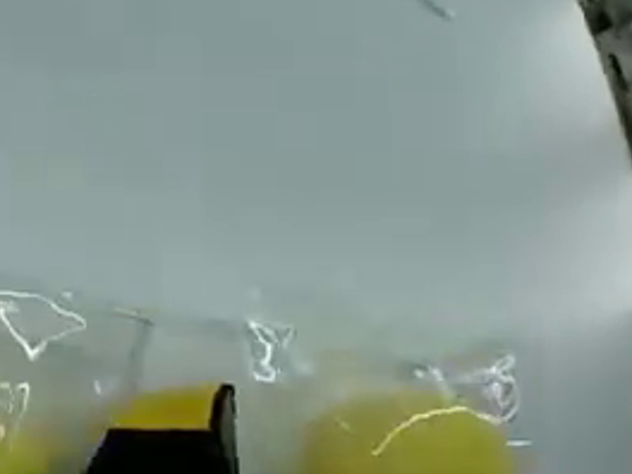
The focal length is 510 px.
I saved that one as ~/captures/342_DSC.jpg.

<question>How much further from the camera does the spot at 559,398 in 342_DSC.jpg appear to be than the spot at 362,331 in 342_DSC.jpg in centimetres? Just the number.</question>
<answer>9.0</answer>
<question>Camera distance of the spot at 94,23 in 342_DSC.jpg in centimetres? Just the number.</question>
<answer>15.5</answer>
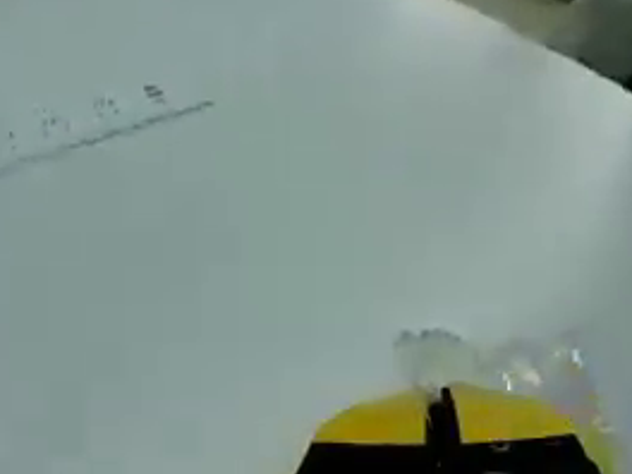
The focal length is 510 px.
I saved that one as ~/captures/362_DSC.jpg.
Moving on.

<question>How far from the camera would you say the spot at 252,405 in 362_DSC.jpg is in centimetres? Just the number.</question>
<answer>21.3</answer>
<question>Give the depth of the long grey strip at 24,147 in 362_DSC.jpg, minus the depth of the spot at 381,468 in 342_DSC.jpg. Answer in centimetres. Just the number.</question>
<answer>16.9</answer>
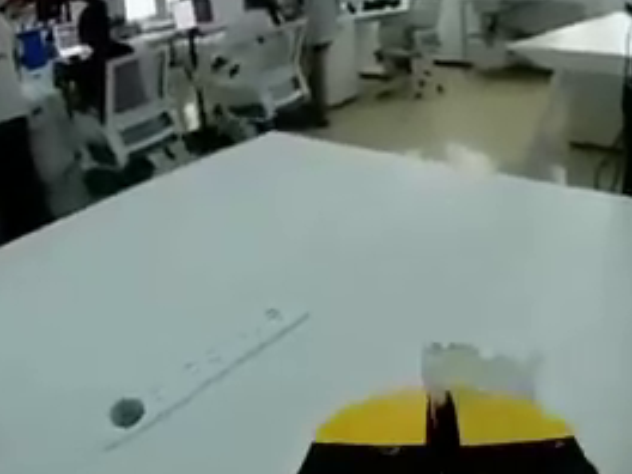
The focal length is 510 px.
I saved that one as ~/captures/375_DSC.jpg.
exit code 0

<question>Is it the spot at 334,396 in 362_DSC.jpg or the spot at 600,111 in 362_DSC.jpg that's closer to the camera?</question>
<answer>spot at 334,396 in 362_DSC.jpg</answer>
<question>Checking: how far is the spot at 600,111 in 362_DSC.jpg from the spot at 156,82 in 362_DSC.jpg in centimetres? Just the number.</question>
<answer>43.7</answer>
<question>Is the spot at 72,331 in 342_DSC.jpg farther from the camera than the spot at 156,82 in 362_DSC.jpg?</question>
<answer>no</answer>
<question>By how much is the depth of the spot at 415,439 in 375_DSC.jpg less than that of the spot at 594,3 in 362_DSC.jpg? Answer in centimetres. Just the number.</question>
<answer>178.1</answer>
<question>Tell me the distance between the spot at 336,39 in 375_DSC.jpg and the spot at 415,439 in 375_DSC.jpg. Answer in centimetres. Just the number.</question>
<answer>414.5</answer>
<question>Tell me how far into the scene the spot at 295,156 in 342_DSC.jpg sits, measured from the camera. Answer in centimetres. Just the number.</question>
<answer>20.5</answer>
